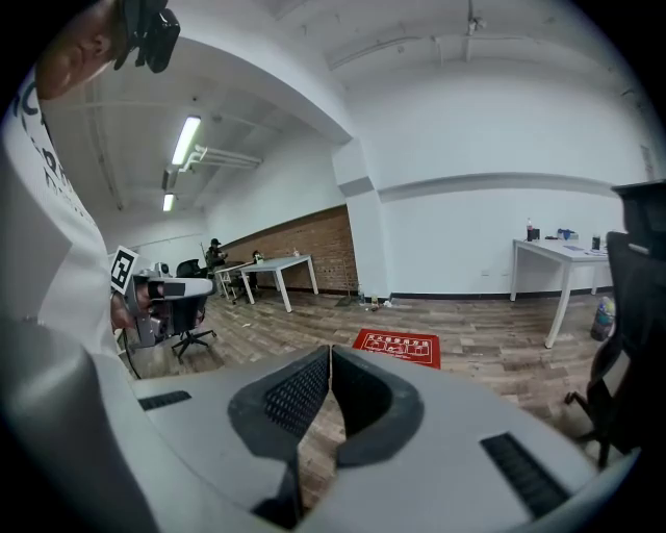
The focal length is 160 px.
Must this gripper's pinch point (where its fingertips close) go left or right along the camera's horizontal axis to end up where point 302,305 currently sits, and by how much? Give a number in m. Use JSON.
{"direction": "left", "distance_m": 0.474}

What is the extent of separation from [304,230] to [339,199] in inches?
35.11

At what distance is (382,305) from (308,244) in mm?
1586

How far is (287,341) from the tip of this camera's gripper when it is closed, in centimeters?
171.4

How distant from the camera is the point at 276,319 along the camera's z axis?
2151 millimetres

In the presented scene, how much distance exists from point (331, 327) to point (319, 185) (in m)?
1.96

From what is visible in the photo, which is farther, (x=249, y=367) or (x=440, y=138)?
(x=440, y=138)

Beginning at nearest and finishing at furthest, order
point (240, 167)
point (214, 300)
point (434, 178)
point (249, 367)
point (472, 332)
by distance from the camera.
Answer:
point (249, 367) < point (472, 332) < point (434, 178) < point (240, 167) < point (214, 300)

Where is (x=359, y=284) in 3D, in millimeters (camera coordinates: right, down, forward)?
(380, 193, 2167)

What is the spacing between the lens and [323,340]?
60.26 inches

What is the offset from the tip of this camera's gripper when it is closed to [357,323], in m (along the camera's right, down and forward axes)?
(0.295, 0.545, 1.633)

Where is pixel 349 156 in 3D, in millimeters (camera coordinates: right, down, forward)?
(200, -1350, 1619)

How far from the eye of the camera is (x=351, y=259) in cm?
237.2

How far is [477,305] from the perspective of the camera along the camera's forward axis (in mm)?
1453

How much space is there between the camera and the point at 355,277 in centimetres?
241.0

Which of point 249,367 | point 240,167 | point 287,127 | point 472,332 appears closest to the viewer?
point 249,367

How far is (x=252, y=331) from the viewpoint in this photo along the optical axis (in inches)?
73.90

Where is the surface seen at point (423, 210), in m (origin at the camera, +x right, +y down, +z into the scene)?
(1.088, -0.722, 1.672)

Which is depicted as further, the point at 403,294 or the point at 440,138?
the point at 403,294

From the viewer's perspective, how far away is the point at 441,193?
4.918 ft

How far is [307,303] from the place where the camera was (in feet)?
8.25

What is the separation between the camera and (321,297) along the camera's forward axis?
2.68 metres

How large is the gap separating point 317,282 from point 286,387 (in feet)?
9.15

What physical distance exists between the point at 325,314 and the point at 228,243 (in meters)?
3.81

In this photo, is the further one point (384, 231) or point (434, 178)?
point (384, 231)

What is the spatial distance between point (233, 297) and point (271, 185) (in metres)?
2.67

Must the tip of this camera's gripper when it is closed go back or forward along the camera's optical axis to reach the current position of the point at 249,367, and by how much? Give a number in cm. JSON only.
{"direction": "back", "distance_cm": 3.7}
